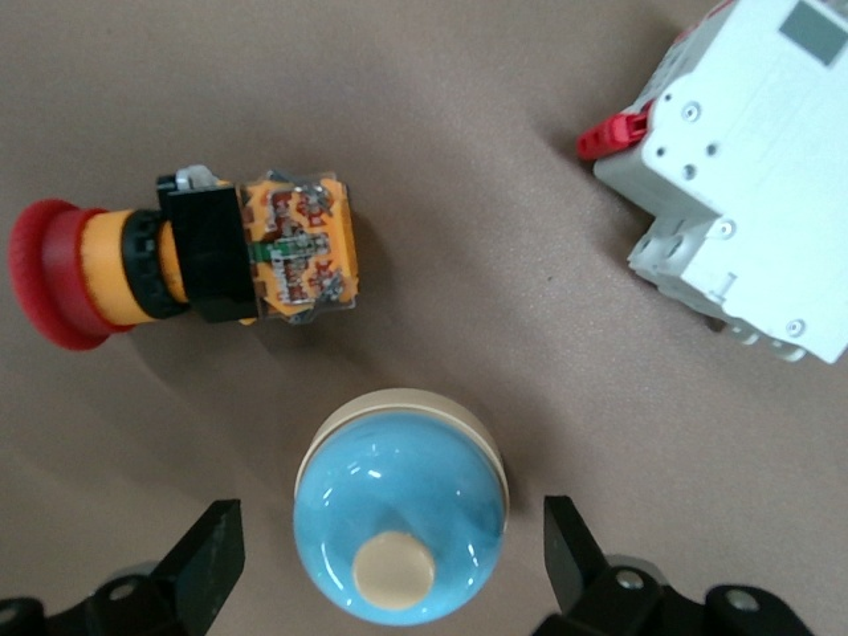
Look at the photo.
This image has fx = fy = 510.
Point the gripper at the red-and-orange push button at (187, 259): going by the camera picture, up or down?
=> Up
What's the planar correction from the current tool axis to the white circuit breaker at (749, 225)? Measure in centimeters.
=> 8.1 cm right, then 8.6 cm up
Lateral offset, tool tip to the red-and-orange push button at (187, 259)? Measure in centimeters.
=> 4.5 cm left
